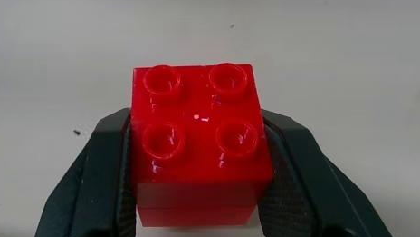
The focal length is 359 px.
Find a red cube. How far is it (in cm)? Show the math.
Pixel: (202, 142)
Edge pixels: (134, 148), (267, 142)
Span in the image = √((267 − 134)² + (148 − 142)²) = 133 px
Physical span ≈ 2.9 cm
Distance from the camera = focal length × physical span ÷ span in the image = 359 × 2.9 ÷ 133 = 7.8 cm
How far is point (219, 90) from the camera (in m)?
0.082
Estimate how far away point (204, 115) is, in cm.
8.2
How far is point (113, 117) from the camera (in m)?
0.087
